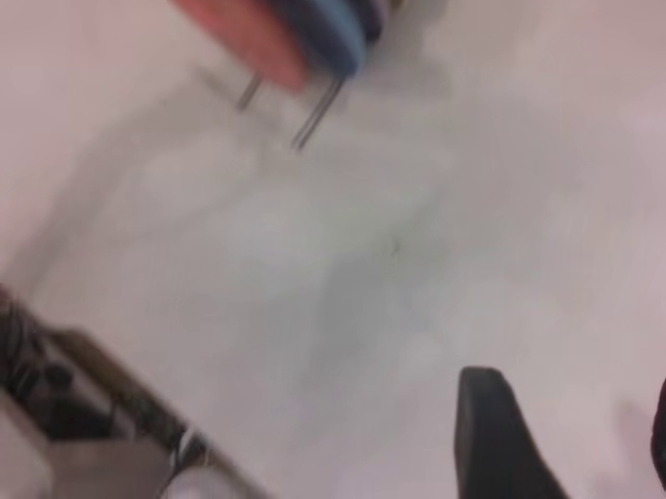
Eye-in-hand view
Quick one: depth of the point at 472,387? 4.5 in
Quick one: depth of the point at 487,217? 19.9 in
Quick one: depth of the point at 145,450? 48.8 in
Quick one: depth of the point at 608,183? 18.6 in
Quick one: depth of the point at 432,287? 20.1 in
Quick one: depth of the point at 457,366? 19.2 in
